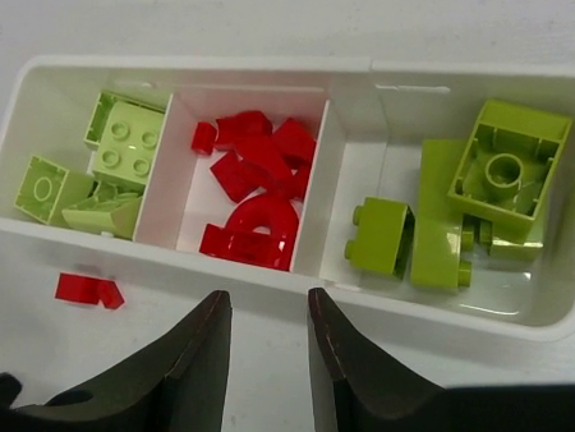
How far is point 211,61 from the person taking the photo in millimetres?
236

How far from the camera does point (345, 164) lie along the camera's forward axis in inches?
10.31

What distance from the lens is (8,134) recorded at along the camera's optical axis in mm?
275

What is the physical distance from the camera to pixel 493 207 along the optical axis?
17.9cm

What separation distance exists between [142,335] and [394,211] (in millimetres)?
161

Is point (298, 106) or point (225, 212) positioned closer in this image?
point (298, 106)

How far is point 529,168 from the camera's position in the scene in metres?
0.188

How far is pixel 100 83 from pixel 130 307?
0.417 ft

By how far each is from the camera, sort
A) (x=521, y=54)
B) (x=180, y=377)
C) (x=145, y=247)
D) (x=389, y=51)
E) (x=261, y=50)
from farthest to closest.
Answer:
(x=261, y=50) → (x=389, y=51) → (x=521, y=54) → (x=145, y=247) → (x=180, y=377)

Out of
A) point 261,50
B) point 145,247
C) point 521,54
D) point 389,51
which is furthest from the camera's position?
point 261,50

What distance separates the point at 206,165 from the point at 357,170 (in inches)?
3.47

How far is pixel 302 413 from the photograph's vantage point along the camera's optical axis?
9.57 inches

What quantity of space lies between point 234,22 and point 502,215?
0.211 meters

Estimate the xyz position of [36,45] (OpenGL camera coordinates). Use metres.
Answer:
(-0.187, 0.127, -0.377)

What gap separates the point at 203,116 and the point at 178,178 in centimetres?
3.8

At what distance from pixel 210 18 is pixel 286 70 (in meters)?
0.131

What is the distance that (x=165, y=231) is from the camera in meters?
0.274

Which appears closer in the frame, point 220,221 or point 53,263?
point 220,221

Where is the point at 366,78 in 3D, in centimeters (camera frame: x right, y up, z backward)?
(3.3, 5.7, -21.2)

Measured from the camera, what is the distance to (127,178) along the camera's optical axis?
263 mm

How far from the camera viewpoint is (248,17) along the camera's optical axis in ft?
1.030

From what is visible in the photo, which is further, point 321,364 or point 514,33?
point 514,33

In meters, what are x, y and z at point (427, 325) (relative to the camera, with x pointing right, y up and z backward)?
(0.065, -0.051, -0.233)
